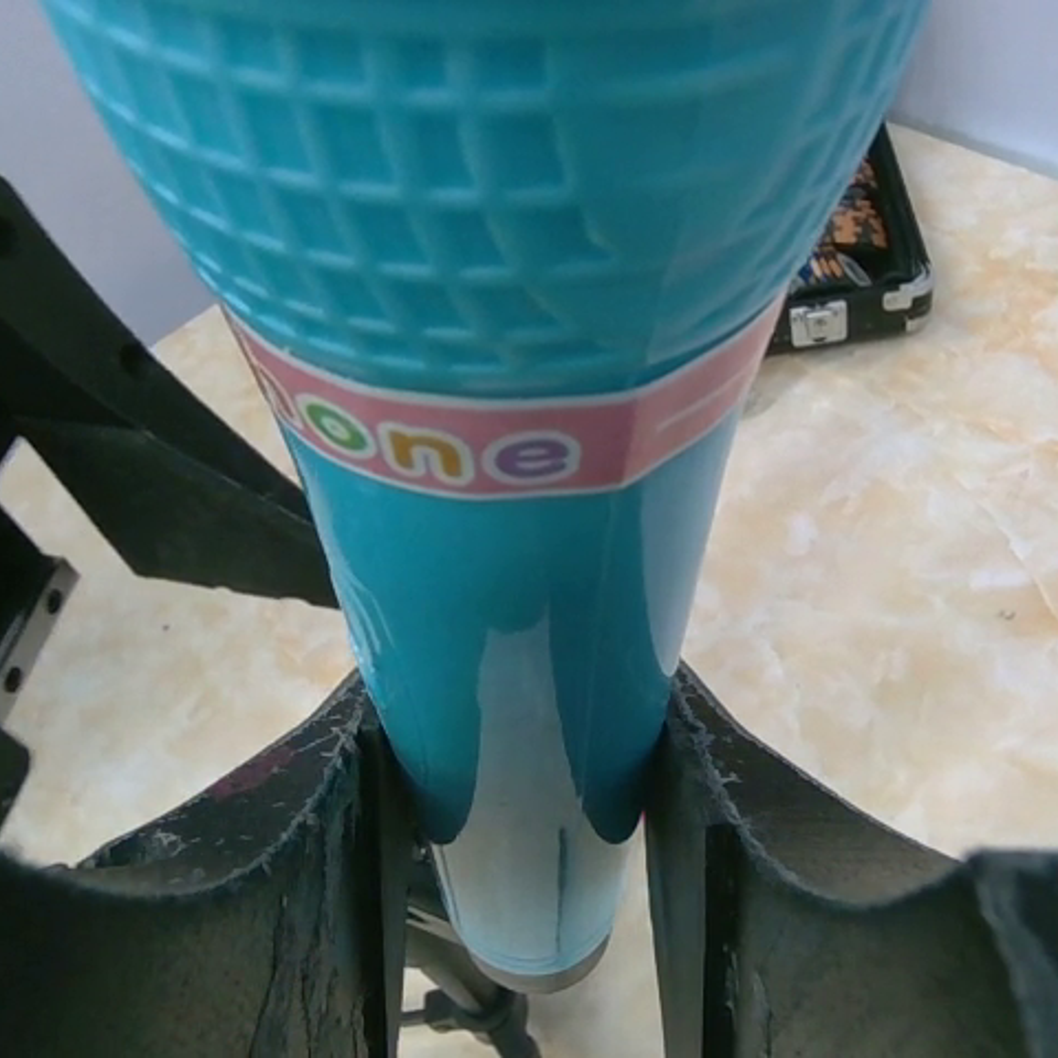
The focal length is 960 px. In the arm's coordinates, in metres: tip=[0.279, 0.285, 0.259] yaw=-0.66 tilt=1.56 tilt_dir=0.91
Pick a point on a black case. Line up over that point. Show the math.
Black case: pixel (838, 314)
Spot straight below the gripper: (701, 1032)
Error right in the picture ≈ 0.108 m
Error up in the picture ≈ 0.321 m
Picture right, in the arm's axes = (cos(yaw), sin(yaw)) = (cos(-0.66), sin(-0.66)) = (0.790, -0.613)
Picture up, in the arm's axes = (-sin(yaw), cos(yaw)) = (0.613, 0.790)
Move = error right * picture right + error up * picture up = 0.108 * (0.790, -0.613) + 0.321 * (0.613, 0.790) = (0.282, 0.187) m
Target = tip + move = (0.279, 0.285) + (0.282, 0.187) = (0.561, 0.472) m
Length of the move = sqrt(0.282^2 + 0.187^2) = 0.338 m
Lined up before the move (within 0.02 m)? 0.338 >= 0.02, so no
